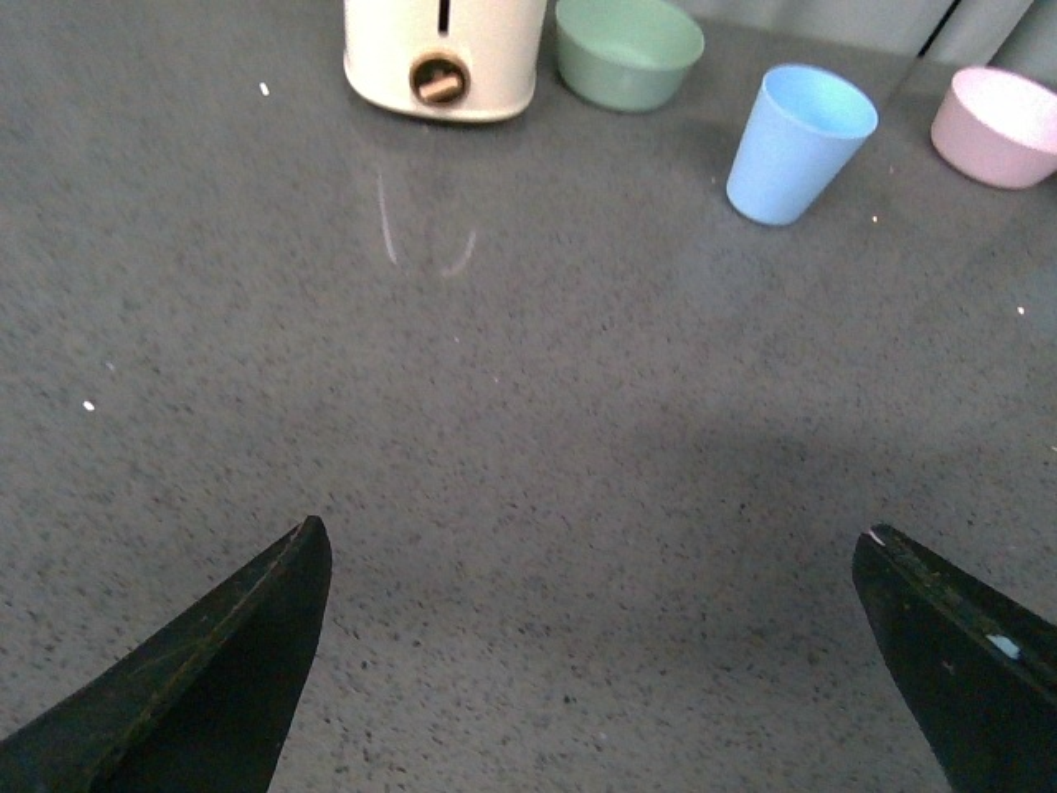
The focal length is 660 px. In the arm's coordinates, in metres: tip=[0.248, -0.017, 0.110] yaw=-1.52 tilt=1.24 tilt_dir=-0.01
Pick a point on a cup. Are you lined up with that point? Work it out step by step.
Cup: at (813, 132)
Where the gripper would land if it went straight down: (459, 786)
Error right in the image ≈ 0.179 m
Error up in the image ≈ 0.336 m
Image right, in the arm's axes = (cos(yaw), sin(yaw)) = (cos(-1.52), sin(-1.52)) = (0.051, -0.999)
Image up, in the arm's axes = (-sin(yaw), cos(yaw)) = (0.999, 0.051)
Move = error right * image right + error up * image up = 0.179 * (0.051, -0.999) + 0.336 * (0.999, 0.051) = (0.345, -0.162) m
New position = tip + move = (0.248, -0.017) + (0.345, -0.162) = (0.593, -0.179) m
Length of the move = sqrt(0.345^2 + (-0.162)^2) = 0.381 m
Lined up (within 0.02 m)? 0.381 >= 0.02, so no
